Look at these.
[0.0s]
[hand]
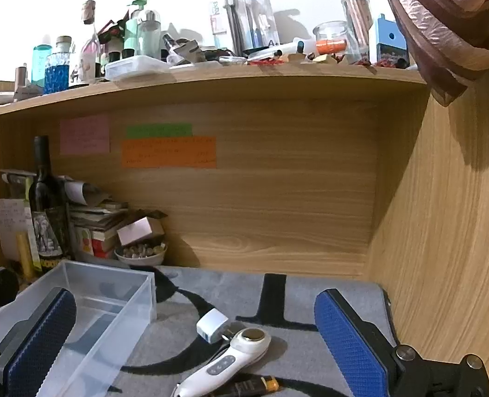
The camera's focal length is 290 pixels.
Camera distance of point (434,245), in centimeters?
28.5 centimeters
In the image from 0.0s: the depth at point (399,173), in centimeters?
40.9 centimeters
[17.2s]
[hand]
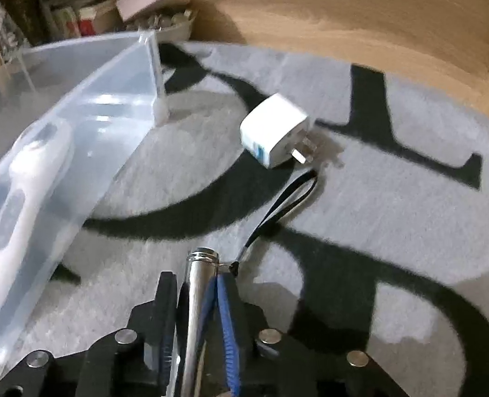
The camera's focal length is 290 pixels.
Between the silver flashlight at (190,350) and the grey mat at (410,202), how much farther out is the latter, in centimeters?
8.3 centimeters
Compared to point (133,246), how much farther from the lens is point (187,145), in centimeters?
5.6 centimeters
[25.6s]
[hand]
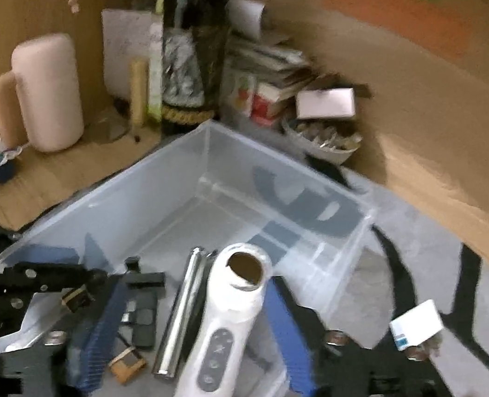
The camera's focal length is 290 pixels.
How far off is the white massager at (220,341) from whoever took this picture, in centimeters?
16.3 centimeters
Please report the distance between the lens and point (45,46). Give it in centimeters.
23.2 centimeters
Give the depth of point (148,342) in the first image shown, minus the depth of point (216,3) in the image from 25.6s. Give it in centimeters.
9.0 centimeters
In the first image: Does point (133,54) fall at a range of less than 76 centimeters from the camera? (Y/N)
Y
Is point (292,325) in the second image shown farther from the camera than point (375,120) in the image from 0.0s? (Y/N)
N
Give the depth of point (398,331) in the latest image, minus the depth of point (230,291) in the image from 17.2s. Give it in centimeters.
9.4 centimeters
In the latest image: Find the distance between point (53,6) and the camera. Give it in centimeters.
25.0 centimeters
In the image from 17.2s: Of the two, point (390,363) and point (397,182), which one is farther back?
point (397,182)
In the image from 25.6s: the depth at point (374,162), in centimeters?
40.0 centimeters
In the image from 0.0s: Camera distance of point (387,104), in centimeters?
44.3 centimeters
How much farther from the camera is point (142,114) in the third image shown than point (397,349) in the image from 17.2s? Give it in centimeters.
26.6 centimeters
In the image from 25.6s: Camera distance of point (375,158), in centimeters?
39.6 centimeters
